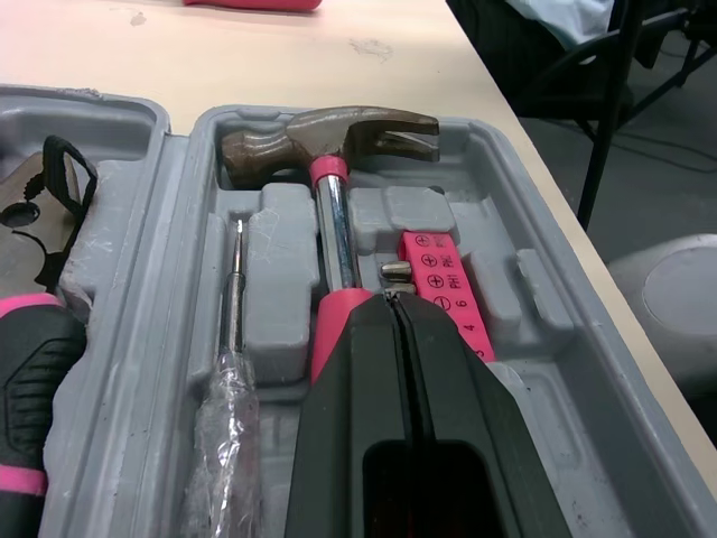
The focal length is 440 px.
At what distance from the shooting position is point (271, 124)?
16.1 centimetres

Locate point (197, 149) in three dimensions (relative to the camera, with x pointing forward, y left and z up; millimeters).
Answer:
(147, 53, 40)

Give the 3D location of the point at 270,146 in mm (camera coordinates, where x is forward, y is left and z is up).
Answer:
(152, 29, 43)

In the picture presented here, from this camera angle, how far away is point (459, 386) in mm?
65

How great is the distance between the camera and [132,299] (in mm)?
109

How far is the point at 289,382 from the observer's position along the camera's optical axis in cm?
11.1

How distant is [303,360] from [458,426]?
0.06 m

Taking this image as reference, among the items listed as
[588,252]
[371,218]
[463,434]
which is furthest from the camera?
[588,252]

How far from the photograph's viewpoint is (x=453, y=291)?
0.12 metres

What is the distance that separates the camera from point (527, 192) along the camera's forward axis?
15.2 centimetres

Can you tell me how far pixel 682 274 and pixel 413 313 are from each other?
0.840 feet

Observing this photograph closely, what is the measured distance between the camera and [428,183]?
6.84 inches

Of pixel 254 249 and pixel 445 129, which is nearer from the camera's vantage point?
pixel 254 249

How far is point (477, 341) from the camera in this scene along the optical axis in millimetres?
115

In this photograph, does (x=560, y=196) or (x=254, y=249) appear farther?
(x=560, y=196)

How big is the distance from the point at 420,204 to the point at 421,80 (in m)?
0.13

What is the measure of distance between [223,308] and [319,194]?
0.159 feet

